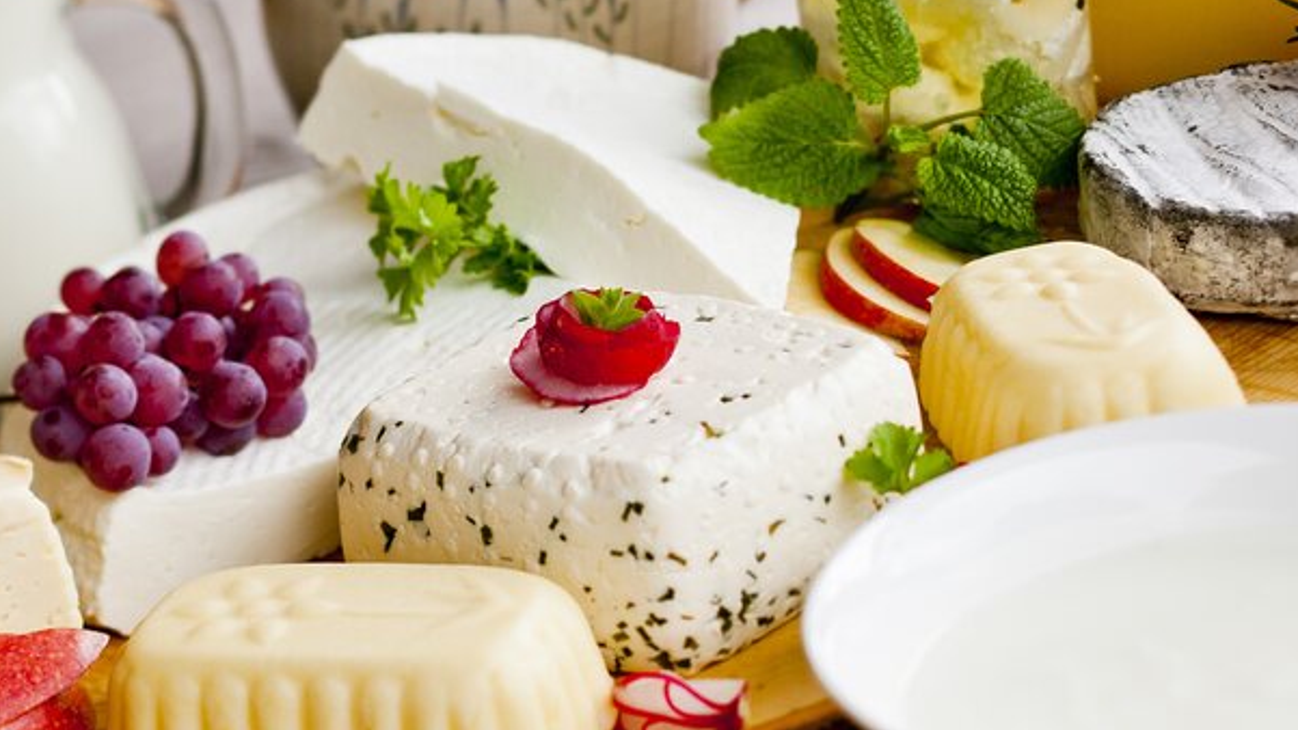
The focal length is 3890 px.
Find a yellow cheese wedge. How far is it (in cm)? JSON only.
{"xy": [357, 698], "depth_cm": 78.0}
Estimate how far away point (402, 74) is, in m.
1.01
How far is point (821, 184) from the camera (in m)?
1.00
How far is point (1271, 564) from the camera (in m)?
0.75
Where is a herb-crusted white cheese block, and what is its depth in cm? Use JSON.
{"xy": [638, 478], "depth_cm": 81.8}
